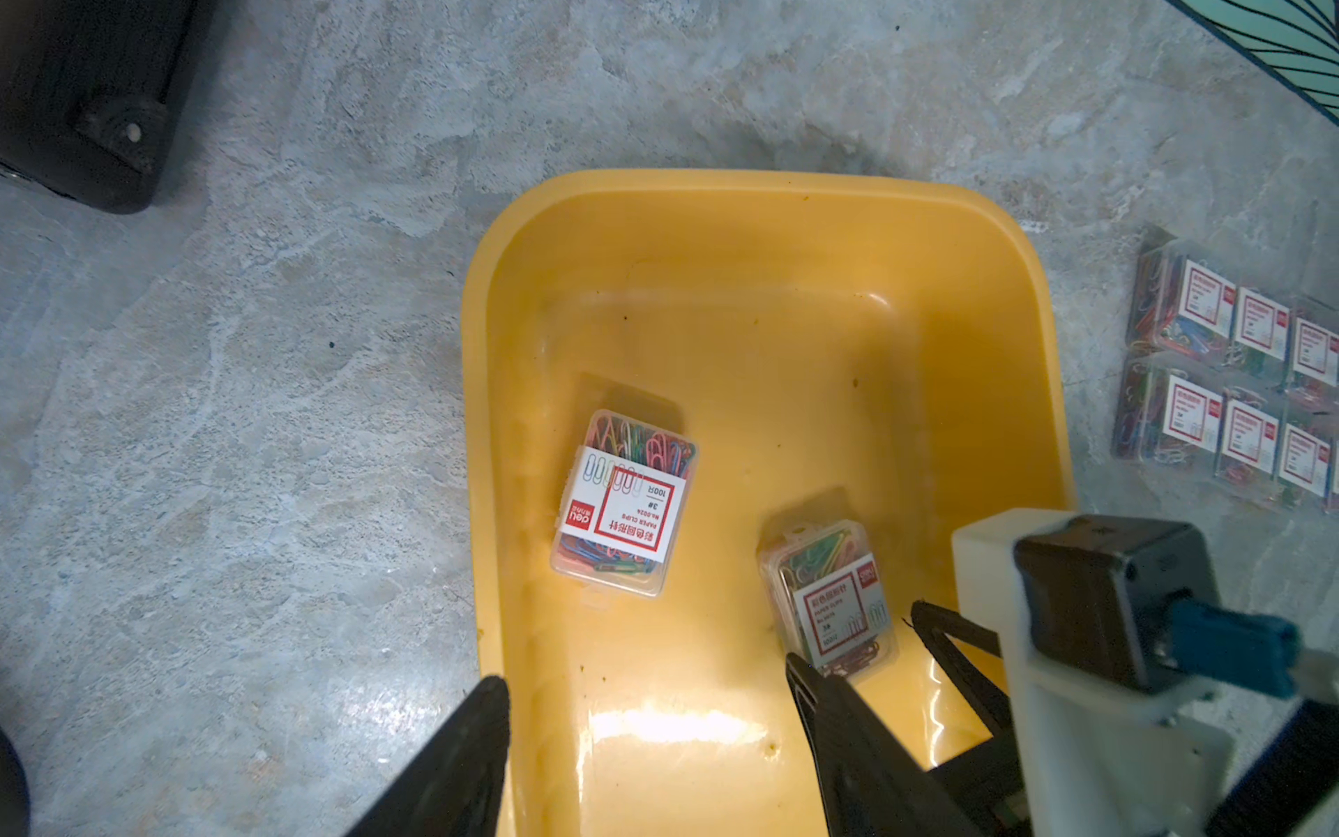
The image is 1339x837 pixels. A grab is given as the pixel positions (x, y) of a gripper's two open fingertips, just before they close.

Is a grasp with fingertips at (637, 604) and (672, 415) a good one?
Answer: Yes

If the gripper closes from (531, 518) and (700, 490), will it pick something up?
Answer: No

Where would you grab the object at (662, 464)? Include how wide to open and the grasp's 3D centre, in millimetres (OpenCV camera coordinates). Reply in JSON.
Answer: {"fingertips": [[614, 603], [671, 413]], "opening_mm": 88, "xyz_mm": [-8, 36, 225]}

